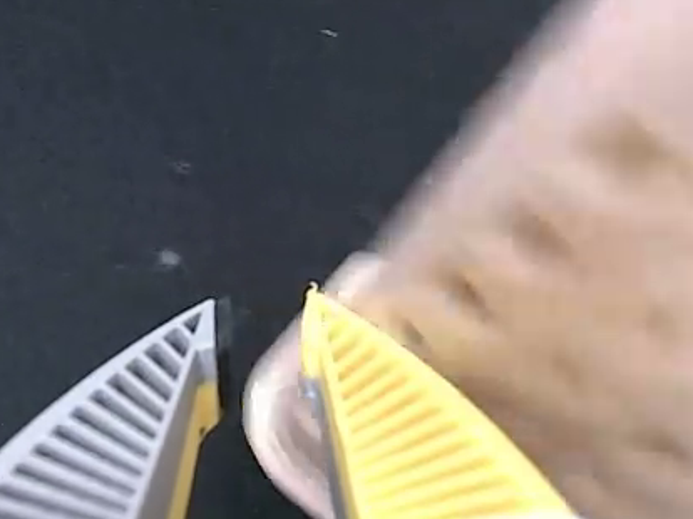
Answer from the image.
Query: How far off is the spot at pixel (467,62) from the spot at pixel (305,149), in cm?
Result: Approx. 7.1 cm
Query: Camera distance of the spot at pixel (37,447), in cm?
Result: Approx. 9.1 cm
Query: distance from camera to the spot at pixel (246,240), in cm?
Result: Approx. 19.9 cm
